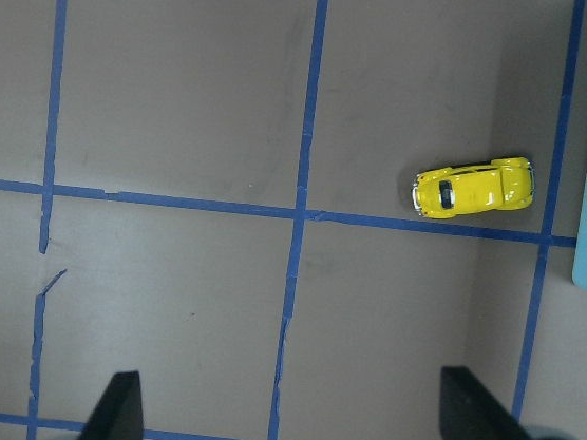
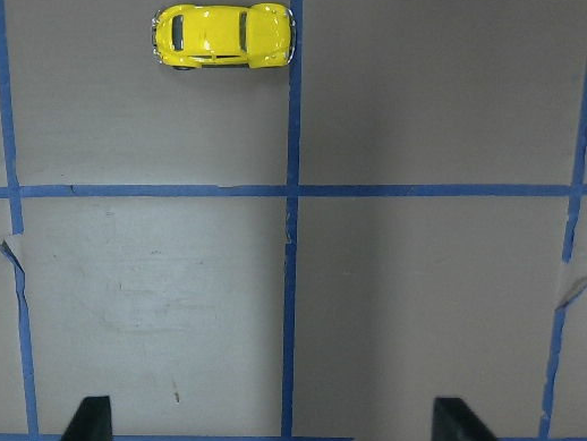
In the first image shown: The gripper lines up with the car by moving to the right.
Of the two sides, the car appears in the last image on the left.
